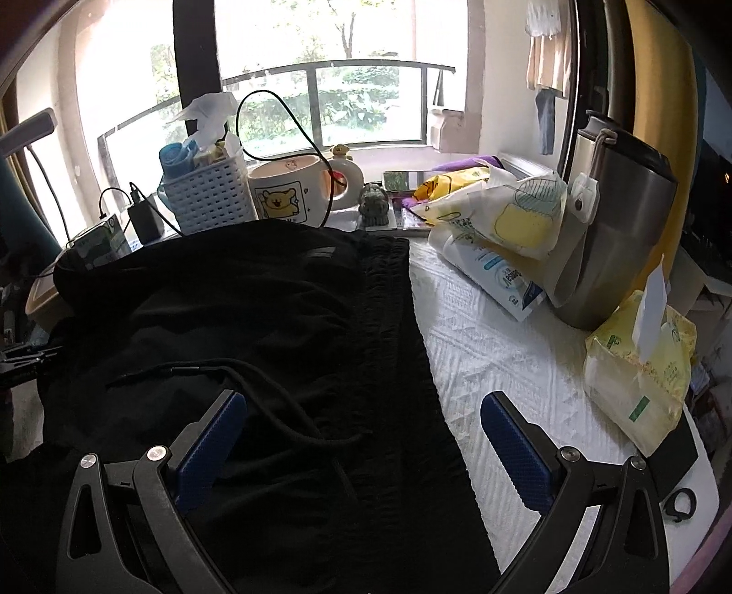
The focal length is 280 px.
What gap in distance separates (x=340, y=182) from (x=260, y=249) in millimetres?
151

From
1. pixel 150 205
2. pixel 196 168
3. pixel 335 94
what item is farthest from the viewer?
pixel 335 94

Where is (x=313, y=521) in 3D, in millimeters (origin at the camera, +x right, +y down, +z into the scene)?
(-23, 99, 106)

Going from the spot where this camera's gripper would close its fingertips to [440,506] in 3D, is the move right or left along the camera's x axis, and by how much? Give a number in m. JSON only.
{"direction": "right", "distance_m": 0.037}

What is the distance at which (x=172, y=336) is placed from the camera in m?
0.216

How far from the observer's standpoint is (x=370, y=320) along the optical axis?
0.189 metres

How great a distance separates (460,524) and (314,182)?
0.345 metres

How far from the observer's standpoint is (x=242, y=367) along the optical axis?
17.8 cm

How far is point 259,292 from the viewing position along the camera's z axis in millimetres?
221

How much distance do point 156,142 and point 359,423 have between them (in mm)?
2083

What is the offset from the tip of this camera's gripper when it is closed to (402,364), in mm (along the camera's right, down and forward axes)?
(23, -5, 41)

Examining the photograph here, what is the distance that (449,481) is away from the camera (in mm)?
121

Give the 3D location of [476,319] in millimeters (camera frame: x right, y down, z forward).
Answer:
(91, 5, 212)

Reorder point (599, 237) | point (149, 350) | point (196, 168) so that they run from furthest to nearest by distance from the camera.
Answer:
point (196, 168), point (149, 350), point (599, 237)

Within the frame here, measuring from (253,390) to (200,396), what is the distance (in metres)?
0.042

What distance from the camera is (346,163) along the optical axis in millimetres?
317

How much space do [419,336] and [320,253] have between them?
11.3 cm

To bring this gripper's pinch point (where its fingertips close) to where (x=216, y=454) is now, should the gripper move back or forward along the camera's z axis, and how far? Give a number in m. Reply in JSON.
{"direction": "back", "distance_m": 0.051}

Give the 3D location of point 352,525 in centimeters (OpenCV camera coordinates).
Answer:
(-0.5, 9.9, 10.4)

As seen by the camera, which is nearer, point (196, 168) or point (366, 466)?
point (366, 466)

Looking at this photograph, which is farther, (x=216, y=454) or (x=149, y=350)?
(x=149, y=350)

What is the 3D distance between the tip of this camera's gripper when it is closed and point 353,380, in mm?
33

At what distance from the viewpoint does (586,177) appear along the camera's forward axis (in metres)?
0.122

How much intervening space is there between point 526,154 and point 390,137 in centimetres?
95.4

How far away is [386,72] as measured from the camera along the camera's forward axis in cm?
134.2

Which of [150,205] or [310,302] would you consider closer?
[310,302]

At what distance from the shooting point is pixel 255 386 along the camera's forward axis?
0.535 ft
